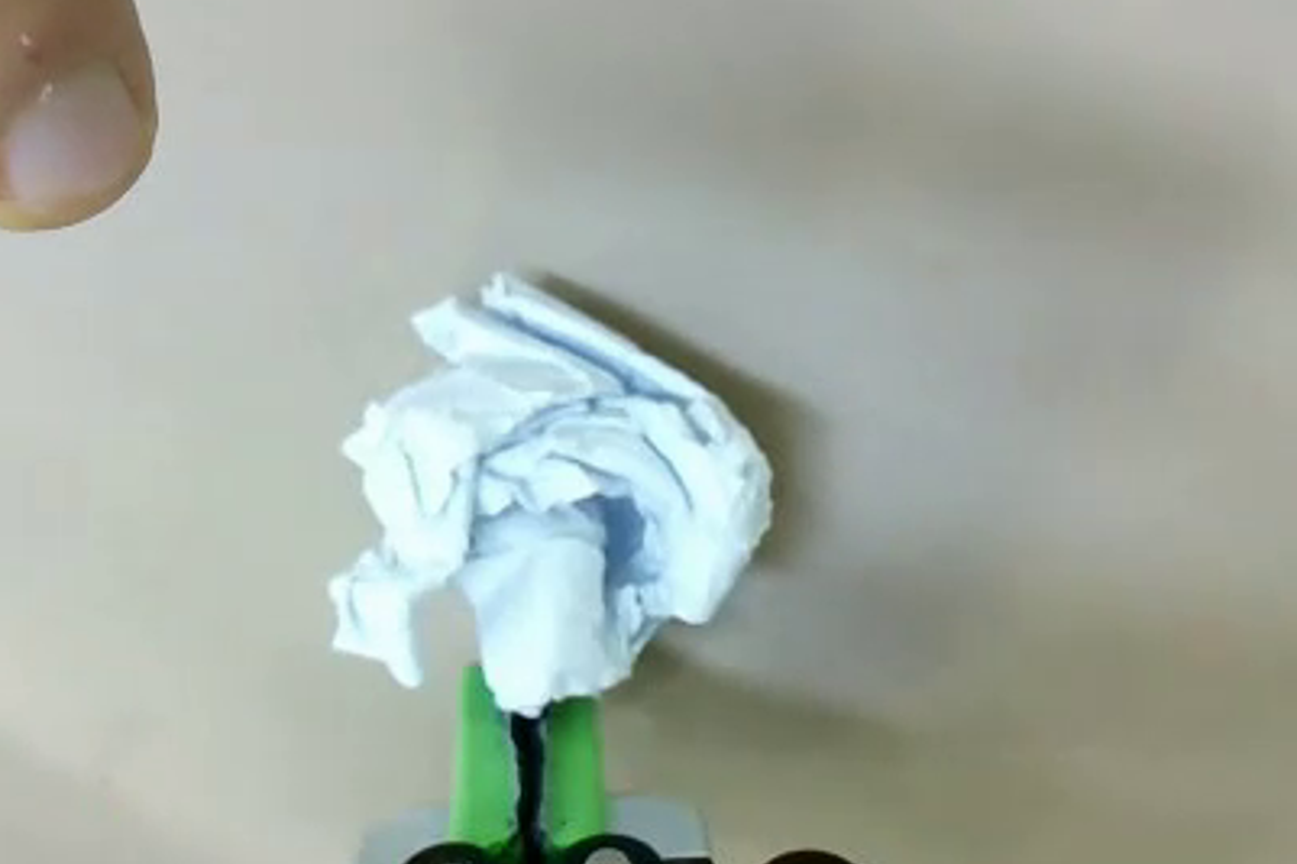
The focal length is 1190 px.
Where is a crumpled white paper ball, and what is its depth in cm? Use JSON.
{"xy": [551, 487], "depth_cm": 14.2}
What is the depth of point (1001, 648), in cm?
14.5
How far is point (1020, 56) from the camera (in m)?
0.138
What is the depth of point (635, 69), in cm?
15.8
